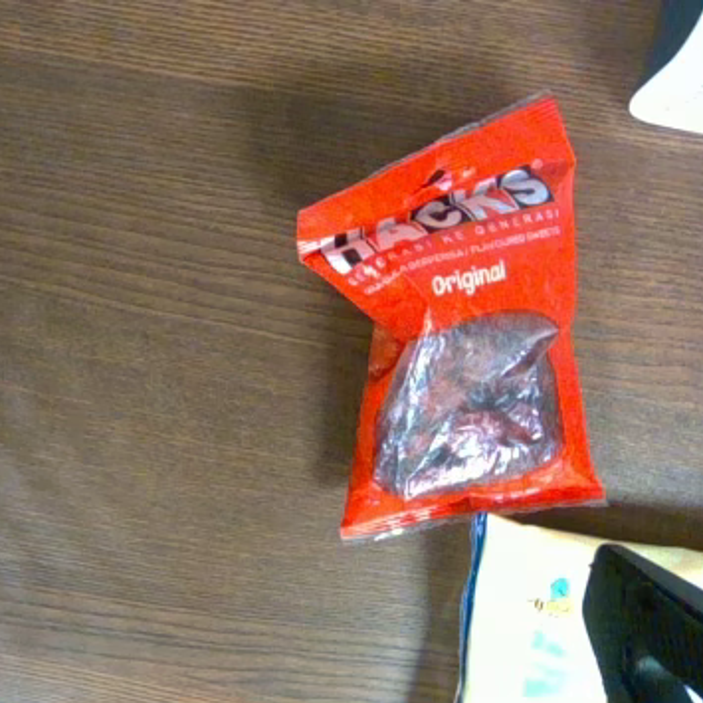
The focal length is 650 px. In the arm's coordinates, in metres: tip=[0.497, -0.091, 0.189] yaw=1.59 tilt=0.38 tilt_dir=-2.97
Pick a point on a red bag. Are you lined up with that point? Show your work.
Red bag: at (438, 244)
Spot straight below the gripper: (299, 397)
Offset right in the picture ≈ 0.049 m
Offset up in the picture ≈ 0.062 m
Picture right, in the arm's axes = (cos(yaw), sin(yaw)) = (cos(1.59), sin(1.59)) = (-0.019, 1.000)
Picture up, in the arm's axes = (-sin(yaw), cos(yaw)) = (-1.000, -0.019)
Move = offset right * picture right + offset up * picture up = 0.049 * (-0.019, 1.000) + 0.062 * (-1.000, -0.019) = (-0.063, 0.048) m
Goal = tip + move = (0.497, -0.091) + (-0.063, 0.048) = (0.434, -0.043) m
Length of the move = sqrt((-0.063)^2 + 0.048^2) = 0.079 m
Lined up (within 0.02 m)? 0.079 >= 0.02, so no
